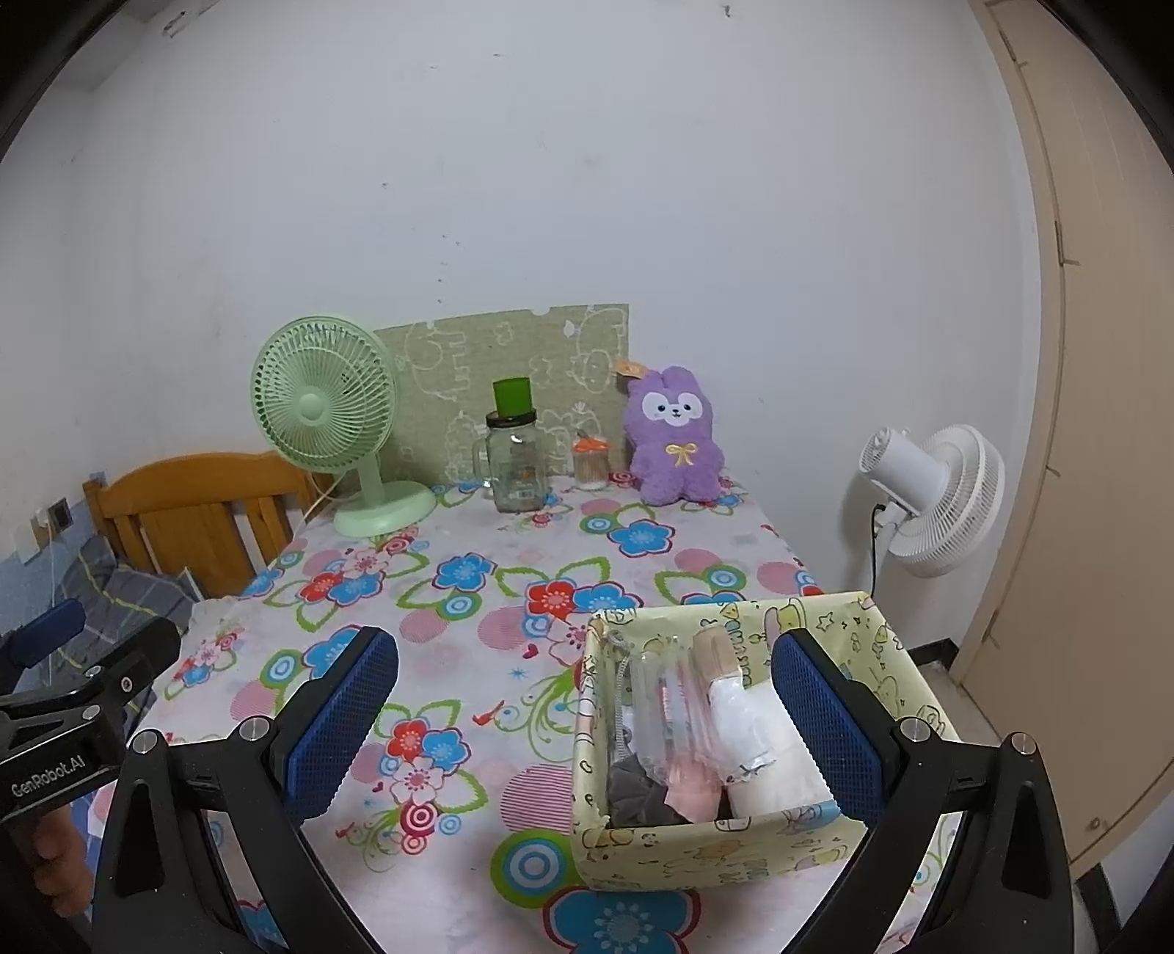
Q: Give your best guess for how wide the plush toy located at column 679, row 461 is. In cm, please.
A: Approximately 12 centimetres
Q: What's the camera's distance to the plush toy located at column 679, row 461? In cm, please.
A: Approximately 62 centimetres
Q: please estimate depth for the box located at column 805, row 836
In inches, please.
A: Approximately 6 inches
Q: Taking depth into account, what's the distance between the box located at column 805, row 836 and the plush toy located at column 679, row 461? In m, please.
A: Approximately 0.52 metres
